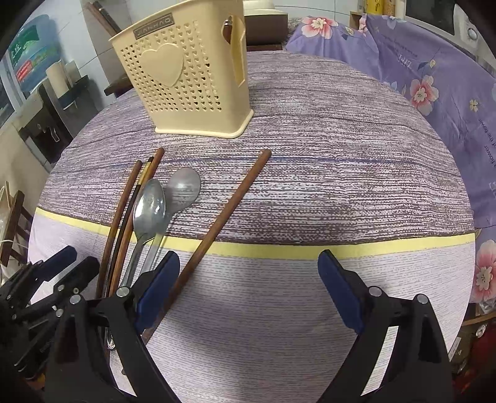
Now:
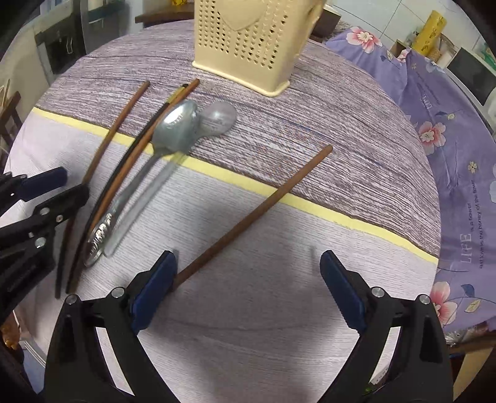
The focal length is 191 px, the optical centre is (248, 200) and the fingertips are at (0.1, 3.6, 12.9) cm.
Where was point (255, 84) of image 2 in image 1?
[216, 130]
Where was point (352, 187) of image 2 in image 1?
[349, 206]
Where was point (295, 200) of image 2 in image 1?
[282, 250]
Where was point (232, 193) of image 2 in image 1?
[213, 264]
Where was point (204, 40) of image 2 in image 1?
[153, 106]
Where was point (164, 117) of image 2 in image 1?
[137, 202]
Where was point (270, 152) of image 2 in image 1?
[245, 204]
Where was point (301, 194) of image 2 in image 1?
[288, 241]
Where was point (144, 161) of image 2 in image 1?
[132, 251]
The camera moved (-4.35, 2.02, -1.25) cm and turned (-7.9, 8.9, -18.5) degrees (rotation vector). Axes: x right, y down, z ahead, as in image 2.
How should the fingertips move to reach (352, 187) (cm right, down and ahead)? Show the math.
Match in image 1: (349, 206)
Lens distortion: too large to triangulate
Depth by eye ≈ 16.8 cm
Right of the camera ≈ 10.2 cm
Down from the camera ≈ -1.3 cm
From the fingertips = (right, down, depth) − fingertips = (10.2, -1.3, 16.8) − (0.1, 3.6, 12.9) = (10.1, -4.9, 3.9) cm
If I closed now, would that point be between the fingertips? no
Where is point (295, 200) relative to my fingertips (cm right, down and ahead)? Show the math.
Match in image 1: (282, 250)
Lens distortion: small
With the camera's turn undone = (282, 250) rotated by (7.9, -8.9, 18.5) degrees = (239, 226)
Parallax in x = 239 − 295 = -56 px
Pixels from centre = 239 − 248 = -9 px
Depth = (focal length × move right − pixels from centre × move ahead) / parallax = (191 × (-4.35) − (-9) × (-1.25)) / (-56) = (-830.85 − 11.25) / (-56) = -842.1 / (-56) = 15.0 cm
Right of the camera = (x − centre x) × depth / focal length = (295 − 248) × 15.0 / 191 = 3.7 cm
Down from the camera = (y − centre y) × depth / focal length = (200 − 200) × 15.0 / 191 = 0.0 cm
From the fingertips = (right, down, depth) − fingertips = (3.7, 0.0, 15.0) − (0.1, 3.6, 12.9) = (3.6, -3.6, 2.1) cm
If I closed now, would that point be between the fingertips? no
